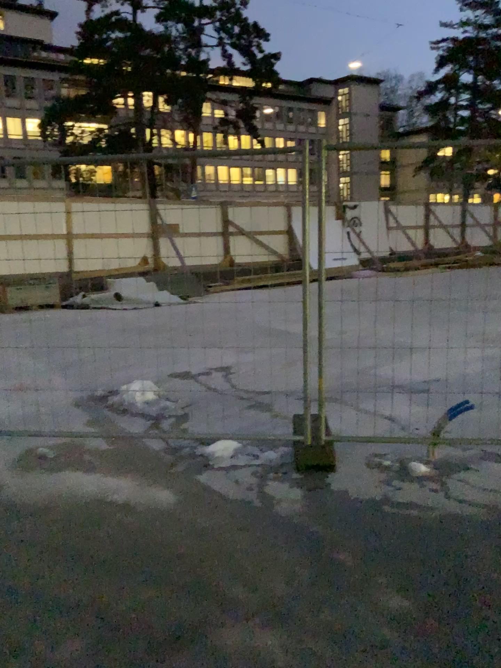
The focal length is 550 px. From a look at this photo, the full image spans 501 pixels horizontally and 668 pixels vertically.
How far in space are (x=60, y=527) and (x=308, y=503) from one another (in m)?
1.30

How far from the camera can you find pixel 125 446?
383cm

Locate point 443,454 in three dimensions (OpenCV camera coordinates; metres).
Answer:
(1.24, 0.82, 3.54)

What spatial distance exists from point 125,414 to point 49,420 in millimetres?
566

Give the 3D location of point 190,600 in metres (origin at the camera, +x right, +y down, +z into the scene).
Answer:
(-0.24, 1.12, 2.26)

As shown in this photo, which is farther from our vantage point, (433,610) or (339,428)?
(339,428)

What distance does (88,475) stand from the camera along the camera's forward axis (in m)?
3.40

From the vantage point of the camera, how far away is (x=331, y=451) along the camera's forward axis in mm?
3574

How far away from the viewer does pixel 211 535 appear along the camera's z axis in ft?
8.96

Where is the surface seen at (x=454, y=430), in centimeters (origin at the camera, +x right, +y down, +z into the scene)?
(143, 72, 385)

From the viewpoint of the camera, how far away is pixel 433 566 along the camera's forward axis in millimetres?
2436

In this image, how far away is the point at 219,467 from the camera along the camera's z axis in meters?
3.48

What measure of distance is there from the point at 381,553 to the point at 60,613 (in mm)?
1407

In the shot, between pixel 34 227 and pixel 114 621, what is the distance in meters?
2.47

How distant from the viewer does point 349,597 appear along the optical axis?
88.7 inches

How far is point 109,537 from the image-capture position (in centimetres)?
272

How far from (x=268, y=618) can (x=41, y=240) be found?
2.66 metres

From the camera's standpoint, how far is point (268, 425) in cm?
410

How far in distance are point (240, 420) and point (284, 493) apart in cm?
113
